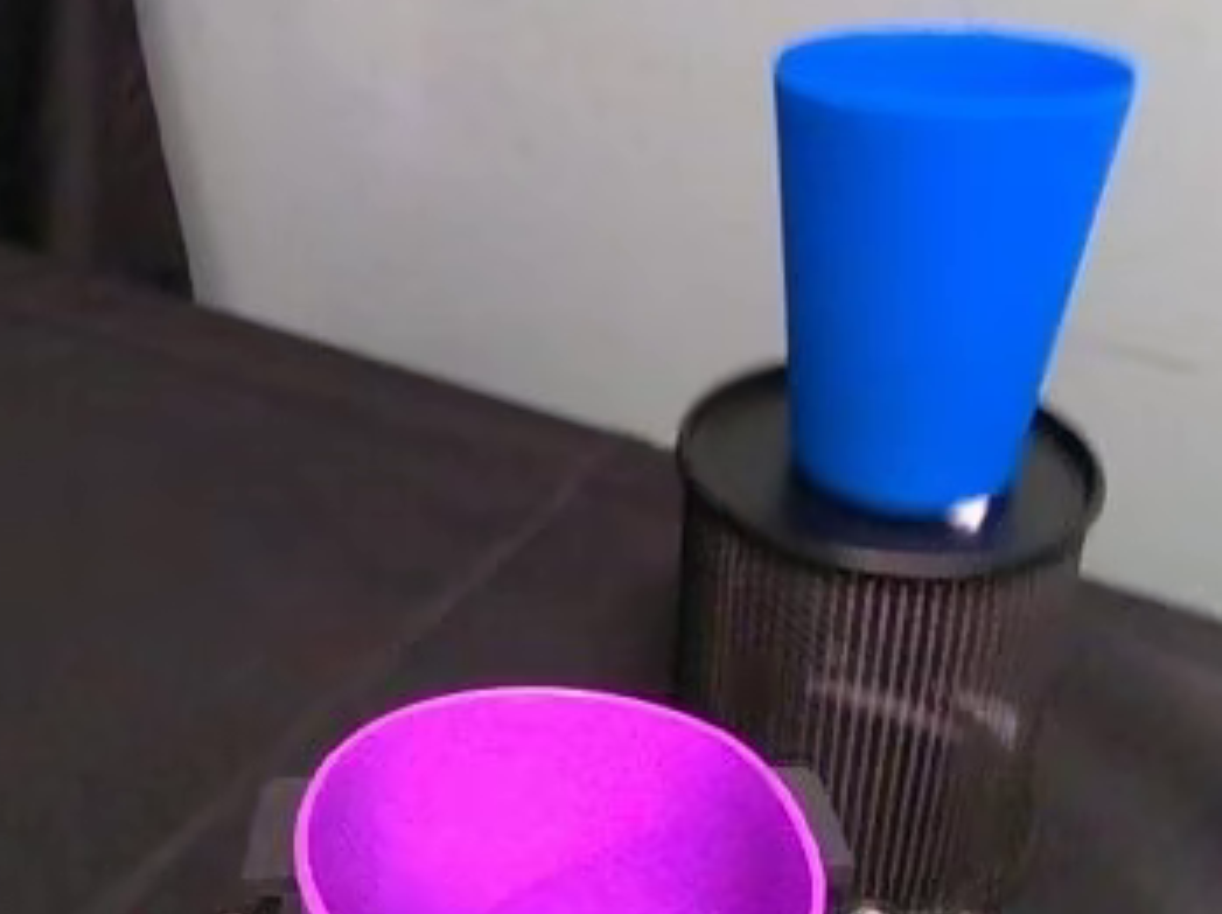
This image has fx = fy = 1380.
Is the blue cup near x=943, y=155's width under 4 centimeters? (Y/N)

N

